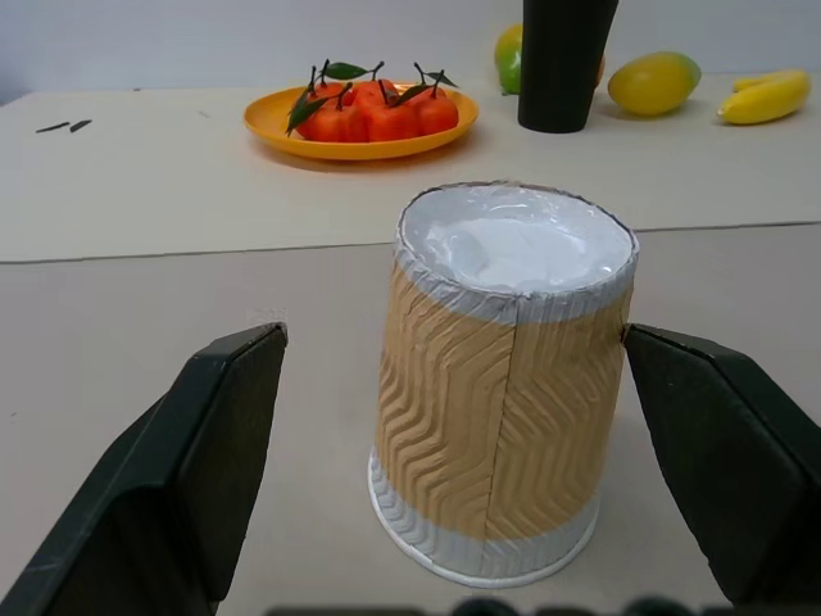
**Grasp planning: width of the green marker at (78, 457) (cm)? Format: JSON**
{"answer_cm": null}

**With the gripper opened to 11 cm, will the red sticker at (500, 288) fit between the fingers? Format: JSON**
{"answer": null}

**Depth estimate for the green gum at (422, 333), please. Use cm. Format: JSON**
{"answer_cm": null}

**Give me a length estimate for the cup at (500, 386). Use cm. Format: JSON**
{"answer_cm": 10.4}

